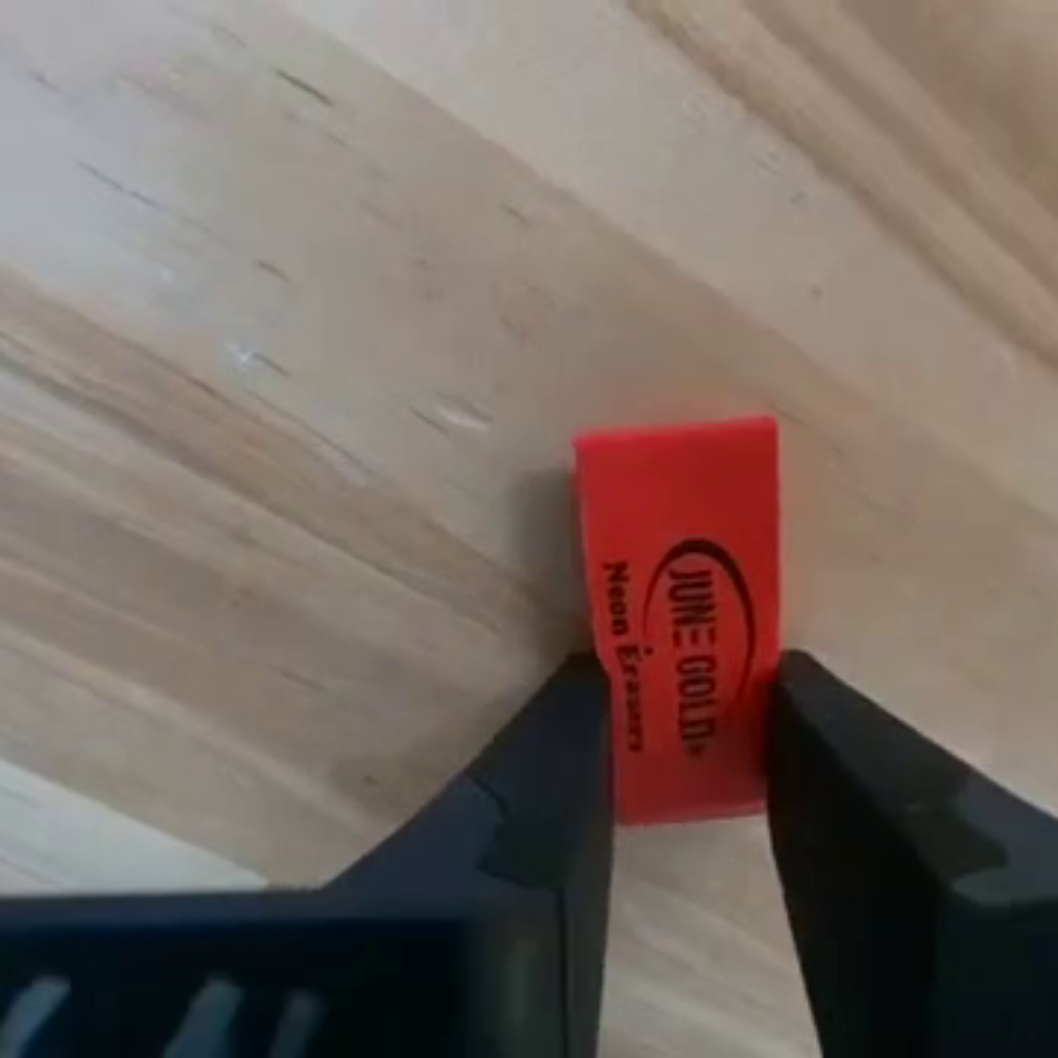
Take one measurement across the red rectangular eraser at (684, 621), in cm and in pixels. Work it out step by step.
Real size ~ 1.7 cm
Edges: (595, 629), (776, 614)
Apparent size = sqrt((776 - 595)**2 + (629 - 614)**2) = 182 px
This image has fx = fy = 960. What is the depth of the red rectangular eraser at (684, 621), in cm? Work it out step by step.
Distance from the camera = focal length * real size / apparent size = 960 * 1.7 / 182 = 9.0 cm
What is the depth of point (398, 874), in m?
0.061
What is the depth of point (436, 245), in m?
0.081
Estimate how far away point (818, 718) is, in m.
0.087
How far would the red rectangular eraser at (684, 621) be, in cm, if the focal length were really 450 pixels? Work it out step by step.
Distance from the camera = focal length * real size / apparent size = 450 * 1.7 / 182 = 4.2 cm
